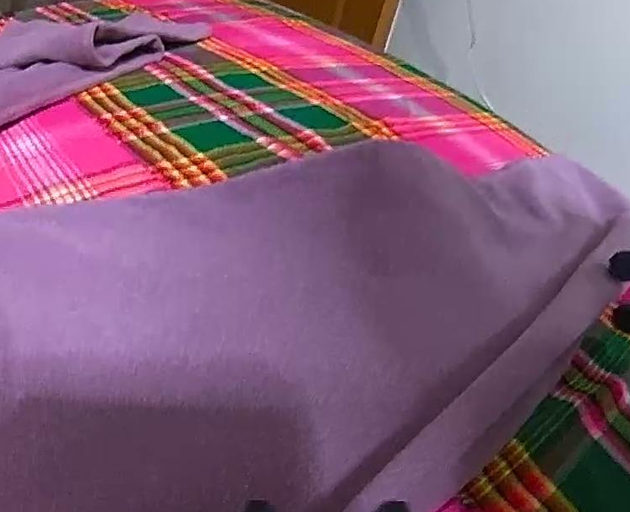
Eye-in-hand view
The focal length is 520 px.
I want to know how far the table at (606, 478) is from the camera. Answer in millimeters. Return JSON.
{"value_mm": 162}
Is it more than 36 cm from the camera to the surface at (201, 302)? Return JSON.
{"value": false}
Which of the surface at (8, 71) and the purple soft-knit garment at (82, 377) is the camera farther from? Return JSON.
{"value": "surface at (8, 71)"}
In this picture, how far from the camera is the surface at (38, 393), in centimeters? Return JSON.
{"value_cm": 14.1}
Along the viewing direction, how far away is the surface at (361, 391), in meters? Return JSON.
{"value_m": 0.166}
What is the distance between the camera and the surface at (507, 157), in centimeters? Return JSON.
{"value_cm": 37.7}
